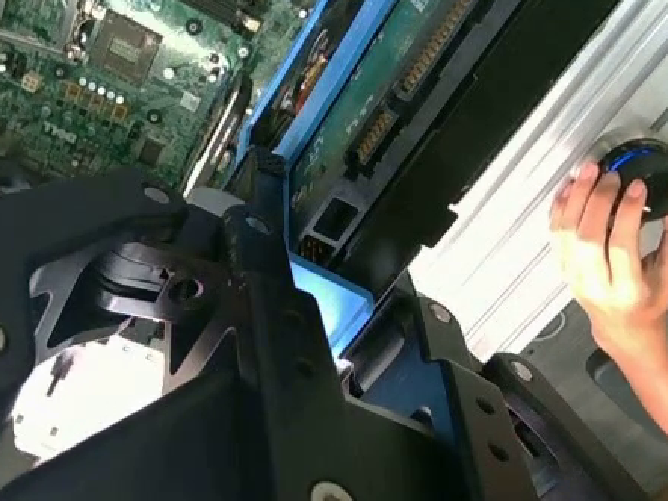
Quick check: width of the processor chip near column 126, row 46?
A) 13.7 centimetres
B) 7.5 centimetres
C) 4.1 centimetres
C
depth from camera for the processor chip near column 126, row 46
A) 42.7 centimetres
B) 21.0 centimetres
A
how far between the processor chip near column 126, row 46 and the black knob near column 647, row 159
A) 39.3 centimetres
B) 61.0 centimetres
A
